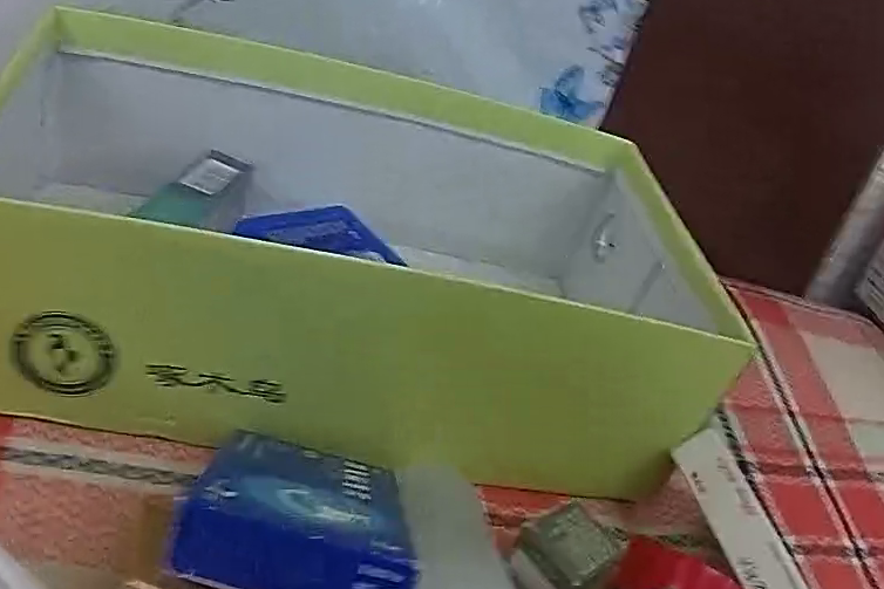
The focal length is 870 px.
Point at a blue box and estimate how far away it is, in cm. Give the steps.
Position in the image: (289, 524)
Opposite edges: (186, 496), (414, 559)
Apparent span = √((414 - 186)² + (559 - 496)²) = 237 px
Actual span ≈ 5.2 cm
Depth = focal length · actual span / apparent span = 870 · 5.2 / 237 = 19.1 cm
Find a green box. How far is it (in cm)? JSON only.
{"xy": [556, 334], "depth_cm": 28.2}
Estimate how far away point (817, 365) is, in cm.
49.2
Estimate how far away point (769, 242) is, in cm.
55.3
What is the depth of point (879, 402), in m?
0.487
